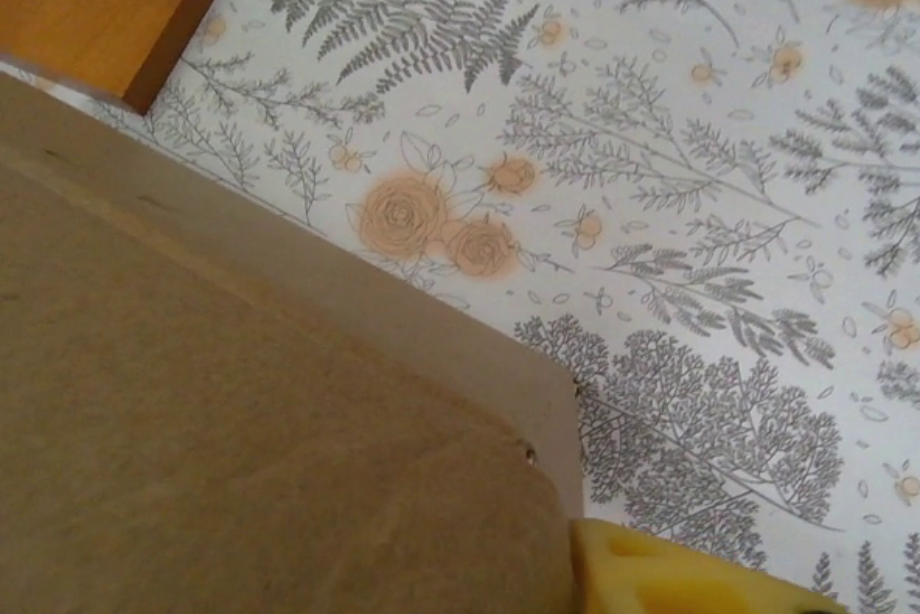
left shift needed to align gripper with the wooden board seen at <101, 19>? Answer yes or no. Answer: Yes
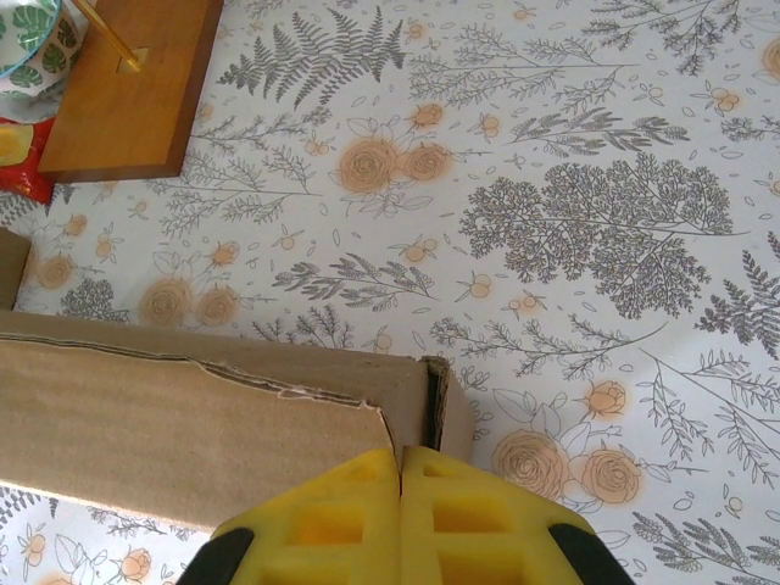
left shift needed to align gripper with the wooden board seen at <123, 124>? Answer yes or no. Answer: Yes
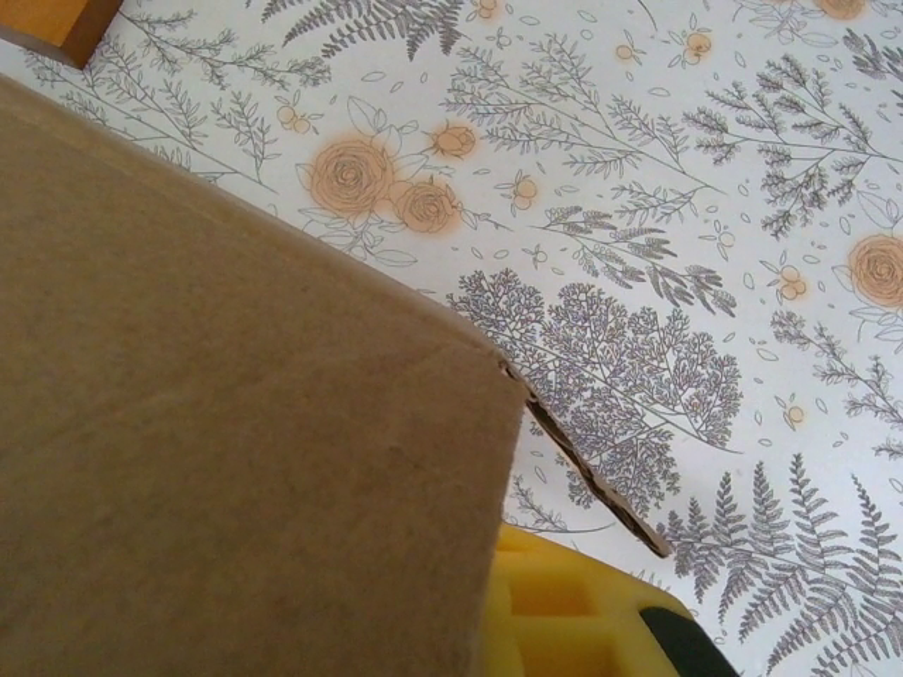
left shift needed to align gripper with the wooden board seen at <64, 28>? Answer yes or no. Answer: Yes
